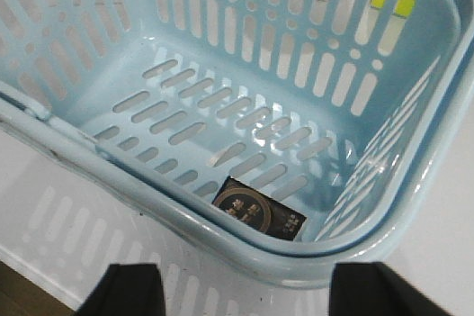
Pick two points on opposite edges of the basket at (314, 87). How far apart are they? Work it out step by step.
True size ≈ 21.2 cm
Opposite edges: (10, 129), (454, 129)
Size in the image = 454 - 10 = 444 px
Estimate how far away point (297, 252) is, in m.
0.18
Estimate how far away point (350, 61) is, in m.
0.35
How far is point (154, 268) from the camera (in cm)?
10.9
